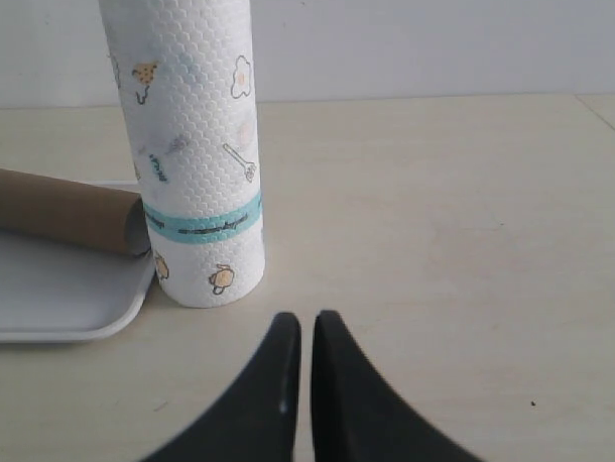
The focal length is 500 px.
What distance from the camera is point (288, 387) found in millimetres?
84

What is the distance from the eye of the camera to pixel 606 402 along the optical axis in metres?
0.302

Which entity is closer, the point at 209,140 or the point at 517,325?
the point at 209,140

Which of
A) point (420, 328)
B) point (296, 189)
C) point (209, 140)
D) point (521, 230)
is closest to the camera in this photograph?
point (209, 140)

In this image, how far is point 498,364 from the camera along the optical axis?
1.069ft

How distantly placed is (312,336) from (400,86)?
24.20 inches

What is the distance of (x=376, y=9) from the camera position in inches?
23.81

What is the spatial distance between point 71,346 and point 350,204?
0.264m

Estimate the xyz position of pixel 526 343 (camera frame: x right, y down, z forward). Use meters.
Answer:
(0.148, 0.076, 0.340)

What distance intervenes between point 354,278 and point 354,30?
0.369 metres

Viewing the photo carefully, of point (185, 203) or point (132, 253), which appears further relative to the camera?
point (132, 253)

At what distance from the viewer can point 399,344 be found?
0.341 metres

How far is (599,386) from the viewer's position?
311 millimetres

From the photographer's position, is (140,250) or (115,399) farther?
(140,250)

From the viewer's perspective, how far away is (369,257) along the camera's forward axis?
41.5 cm

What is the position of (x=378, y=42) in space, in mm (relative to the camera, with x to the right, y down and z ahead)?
(91, -241, 631)

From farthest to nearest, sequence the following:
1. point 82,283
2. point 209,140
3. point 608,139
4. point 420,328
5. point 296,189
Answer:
point 608,139 > point 296,189 > point 82,283 > point 420,328 > point 209,140

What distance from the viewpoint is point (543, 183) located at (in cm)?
50.2

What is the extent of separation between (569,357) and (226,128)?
0.867 ft

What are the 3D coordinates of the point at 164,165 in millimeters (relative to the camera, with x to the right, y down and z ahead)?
(-87, -40, 303)

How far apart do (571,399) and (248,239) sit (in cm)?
22.8

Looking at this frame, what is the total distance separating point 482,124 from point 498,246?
0.815 feet

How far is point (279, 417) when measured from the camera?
7.5 cm
